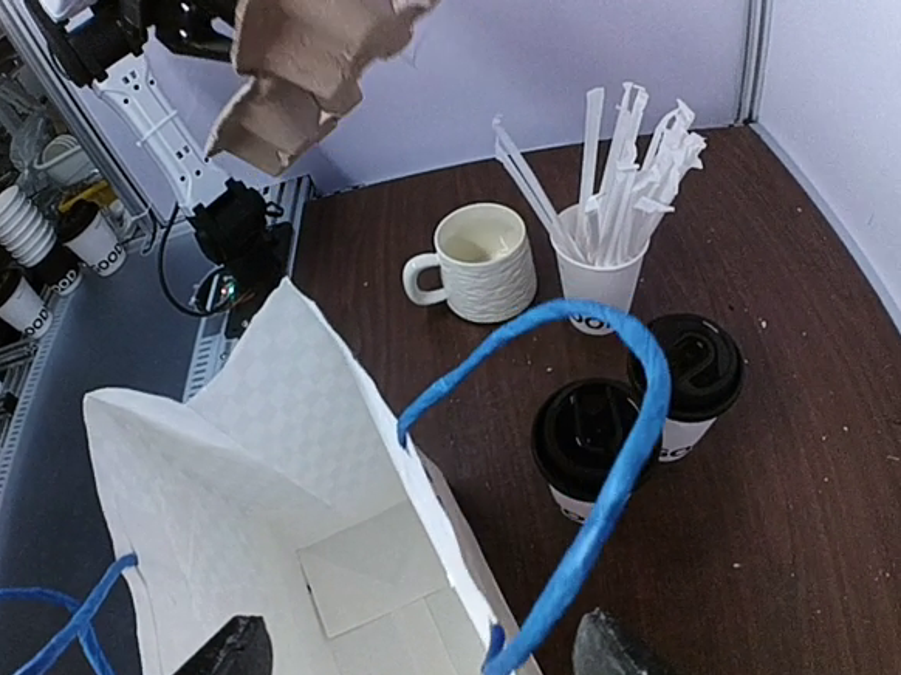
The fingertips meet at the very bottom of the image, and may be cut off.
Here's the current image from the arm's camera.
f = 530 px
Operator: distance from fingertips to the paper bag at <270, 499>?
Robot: The gap is 278 mm.
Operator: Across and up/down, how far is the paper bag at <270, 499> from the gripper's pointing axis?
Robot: Move the gripper 102 mm left and 136 mm down.
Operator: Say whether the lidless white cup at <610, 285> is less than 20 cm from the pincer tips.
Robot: No.
